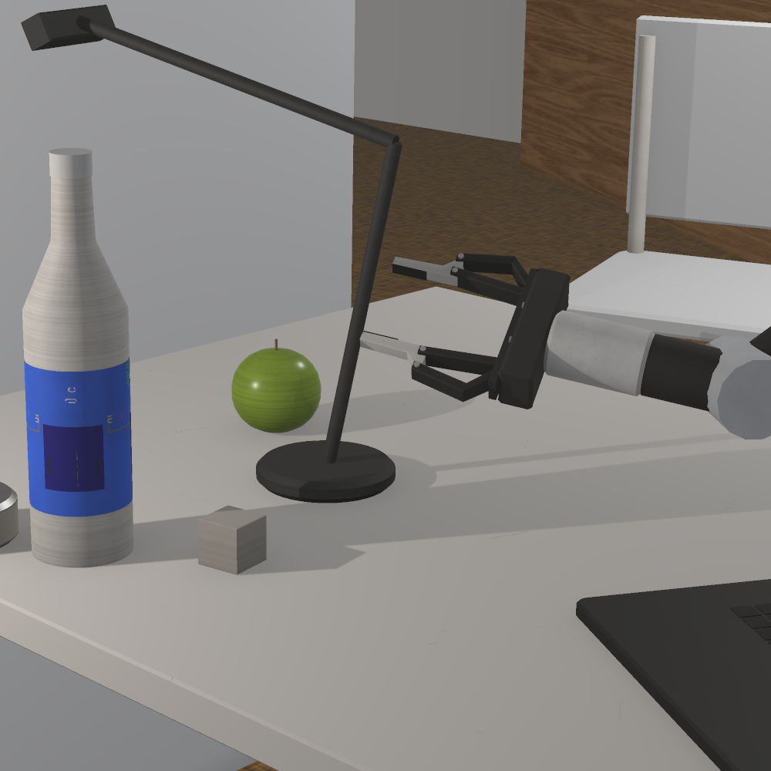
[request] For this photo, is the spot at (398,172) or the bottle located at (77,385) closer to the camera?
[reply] The bottle located at (77,385)
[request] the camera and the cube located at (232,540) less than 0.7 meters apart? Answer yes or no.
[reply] No
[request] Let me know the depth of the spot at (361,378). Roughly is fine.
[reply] Approximately 1.9 meters
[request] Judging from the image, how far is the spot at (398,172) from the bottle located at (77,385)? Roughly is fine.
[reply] Approximately 5.1 meters
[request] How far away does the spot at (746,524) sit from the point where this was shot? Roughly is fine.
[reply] Approximately 1.5 meters
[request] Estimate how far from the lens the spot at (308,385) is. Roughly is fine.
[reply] Approximately 1.7 meters
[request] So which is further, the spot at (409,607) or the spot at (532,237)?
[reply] The spot at (532,237)
